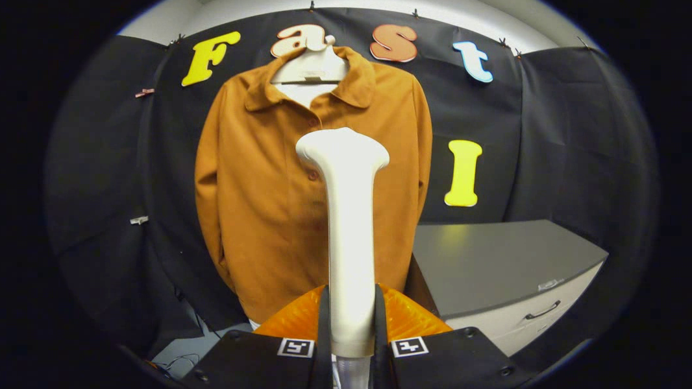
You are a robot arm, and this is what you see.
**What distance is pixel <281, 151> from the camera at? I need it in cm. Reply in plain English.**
It's roughly 33.6 cm from the lens.

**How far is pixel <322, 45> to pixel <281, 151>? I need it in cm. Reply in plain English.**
Somewhere around 25.8 cm.

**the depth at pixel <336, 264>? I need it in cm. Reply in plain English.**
Close to 12.2 cm.

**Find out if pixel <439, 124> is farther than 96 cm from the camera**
No

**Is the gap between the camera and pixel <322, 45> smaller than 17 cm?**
No

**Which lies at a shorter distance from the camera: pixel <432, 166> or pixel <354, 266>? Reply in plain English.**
Closer: pixel <354, 266>

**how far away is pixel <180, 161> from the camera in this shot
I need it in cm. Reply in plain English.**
The depth is 68.7 cm.

